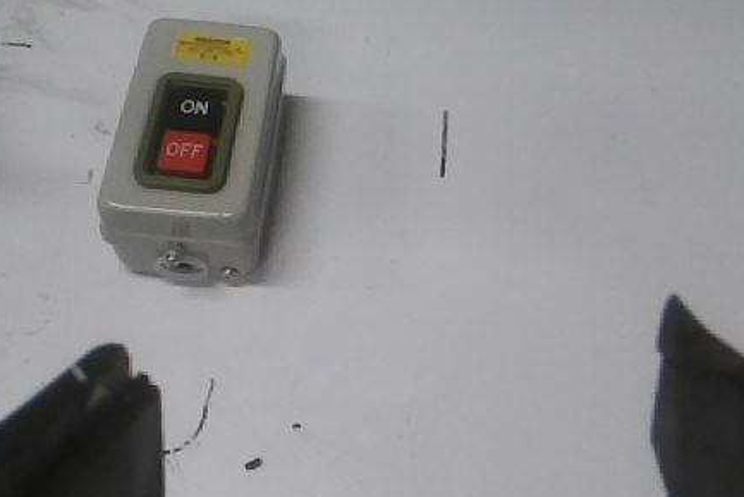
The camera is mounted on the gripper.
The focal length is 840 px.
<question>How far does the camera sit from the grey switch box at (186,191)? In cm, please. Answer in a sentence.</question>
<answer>The grey switch box at (186,191) appears at a camera distance of 30.8 centimeters.</answer>
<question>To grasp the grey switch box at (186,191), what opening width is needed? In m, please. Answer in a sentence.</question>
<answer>A gripper closing on the grey switch box at (186,191) needs an opening of about 0.060 meters.</answer>
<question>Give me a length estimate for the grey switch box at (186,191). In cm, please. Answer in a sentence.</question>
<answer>In the real world, the longest dimension of the grey switch box at (186,191) is about 10.6 centimeters.</answer>
